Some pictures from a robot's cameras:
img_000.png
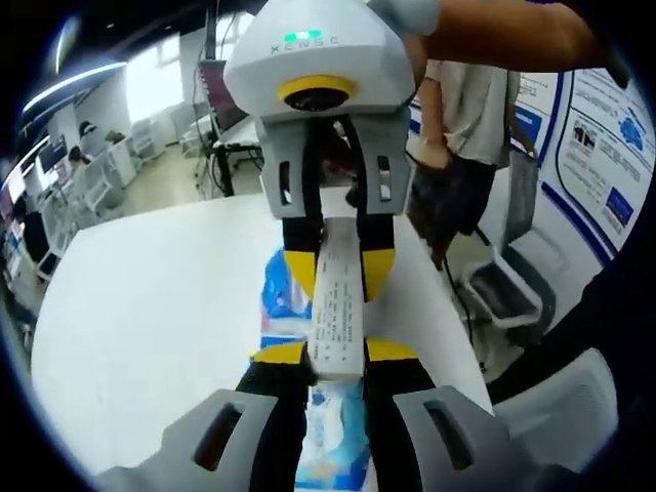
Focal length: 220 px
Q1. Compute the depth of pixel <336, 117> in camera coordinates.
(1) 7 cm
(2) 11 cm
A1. 2

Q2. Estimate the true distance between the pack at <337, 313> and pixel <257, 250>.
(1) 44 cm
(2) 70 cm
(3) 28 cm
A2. 3

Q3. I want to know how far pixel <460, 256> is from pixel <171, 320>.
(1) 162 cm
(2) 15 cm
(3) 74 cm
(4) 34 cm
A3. 1

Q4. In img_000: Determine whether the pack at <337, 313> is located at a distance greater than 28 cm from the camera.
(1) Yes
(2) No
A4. 2

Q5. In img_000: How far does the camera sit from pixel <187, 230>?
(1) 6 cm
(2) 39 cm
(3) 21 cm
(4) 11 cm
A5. 2

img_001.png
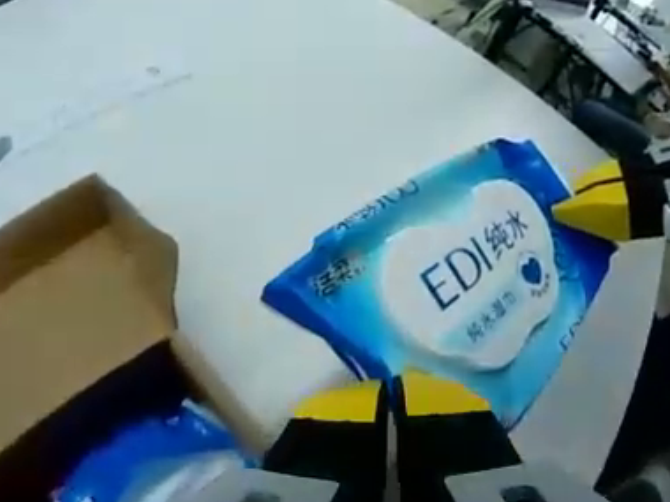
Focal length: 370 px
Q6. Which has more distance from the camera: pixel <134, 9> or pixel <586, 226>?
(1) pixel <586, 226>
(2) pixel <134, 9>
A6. 2

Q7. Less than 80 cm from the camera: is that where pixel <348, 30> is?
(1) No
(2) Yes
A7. 2

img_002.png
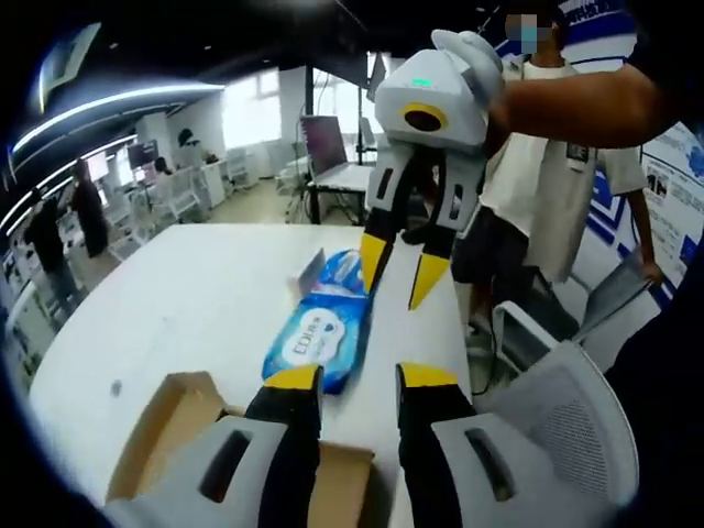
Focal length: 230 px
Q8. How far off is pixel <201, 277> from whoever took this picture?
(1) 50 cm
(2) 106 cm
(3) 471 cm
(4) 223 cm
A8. 1

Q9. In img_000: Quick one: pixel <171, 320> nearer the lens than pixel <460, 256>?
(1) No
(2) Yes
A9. 2

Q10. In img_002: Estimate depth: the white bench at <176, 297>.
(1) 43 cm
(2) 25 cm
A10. 1

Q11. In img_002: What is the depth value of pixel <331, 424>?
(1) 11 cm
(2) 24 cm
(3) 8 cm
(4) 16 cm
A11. 2

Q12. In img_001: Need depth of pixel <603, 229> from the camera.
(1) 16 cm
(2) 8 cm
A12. 1

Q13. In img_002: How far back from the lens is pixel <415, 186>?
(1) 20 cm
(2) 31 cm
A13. 1

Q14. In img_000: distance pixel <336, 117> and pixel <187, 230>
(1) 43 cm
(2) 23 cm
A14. 1

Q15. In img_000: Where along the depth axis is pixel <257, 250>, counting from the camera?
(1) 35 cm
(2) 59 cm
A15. 1

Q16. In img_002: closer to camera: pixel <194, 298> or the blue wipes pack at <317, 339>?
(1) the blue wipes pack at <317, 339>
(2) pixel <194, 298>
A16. 1

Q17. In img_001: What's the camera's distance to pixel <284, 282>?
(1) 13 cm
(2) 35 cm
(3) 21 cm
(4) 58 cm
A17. 1

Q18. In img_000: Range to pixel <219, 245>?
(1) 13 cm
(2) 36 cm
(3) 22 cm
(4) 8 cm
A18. 2

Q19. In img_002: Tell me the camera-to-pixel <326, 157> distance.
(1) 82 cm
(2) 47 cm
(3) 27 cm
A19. 1

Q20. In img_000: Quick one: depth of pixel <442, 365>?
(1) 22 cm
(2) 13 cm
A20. 1

